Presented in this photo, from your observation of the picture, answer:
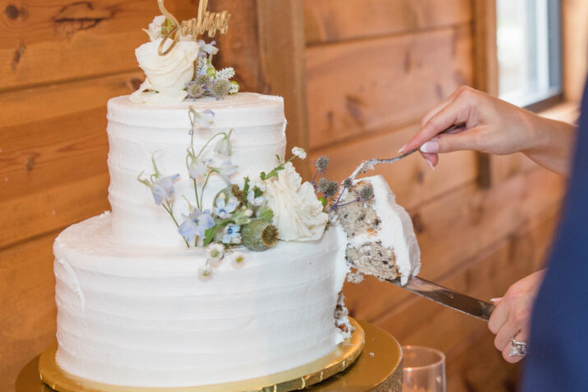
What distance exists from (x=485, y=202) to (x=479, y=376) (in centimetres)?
54

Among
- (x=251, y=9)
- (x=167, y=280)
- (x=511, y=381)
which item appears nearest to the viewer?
(x=167, y=280)

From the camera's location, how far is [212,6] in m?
1.51

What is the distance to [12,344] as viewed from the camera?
48.7 inches

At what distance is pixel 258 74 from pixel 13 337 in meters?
0.60

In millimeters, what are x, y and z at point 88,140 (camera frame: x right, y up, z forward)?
(-311, 84, 1329)

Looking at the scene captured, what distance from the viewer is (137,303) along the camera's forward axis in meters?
0.94

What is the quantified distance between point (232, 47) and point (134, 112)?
1.95ft

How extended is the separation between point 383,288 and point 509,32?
4.76 ft

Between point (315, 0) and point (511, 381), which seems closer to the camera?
point (315, 0)

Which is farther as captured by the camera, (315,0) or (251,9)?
(315,0)

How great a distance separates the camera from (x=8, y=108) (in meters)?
1.20

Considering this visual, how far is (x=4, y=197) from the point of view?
3.96 ft

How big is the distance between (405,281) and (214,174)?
0.27 metres

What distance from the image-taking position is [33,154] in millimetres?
1240

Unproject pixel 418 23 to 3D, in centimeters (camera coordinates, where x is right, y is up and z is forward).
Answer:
(31, 43, 216)

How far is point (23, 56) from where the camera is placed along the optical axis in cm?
122

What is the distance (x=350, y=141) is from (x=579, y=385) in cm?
159

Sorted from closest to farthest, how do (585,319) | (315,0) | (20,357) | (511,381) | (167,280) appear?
(585,319) < (167,280) < (20,357) < (315,0) < (511,381)

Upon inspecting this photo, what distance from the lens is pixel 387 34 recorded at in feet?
6.66

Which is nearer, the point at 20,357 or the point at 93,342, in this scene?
the point at 93,342

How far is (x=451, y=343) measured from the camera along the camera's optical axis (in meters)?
2.44

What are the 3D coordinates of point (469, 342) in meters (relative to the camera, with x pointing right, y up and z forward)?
(0.52, -0.43, 2.55)
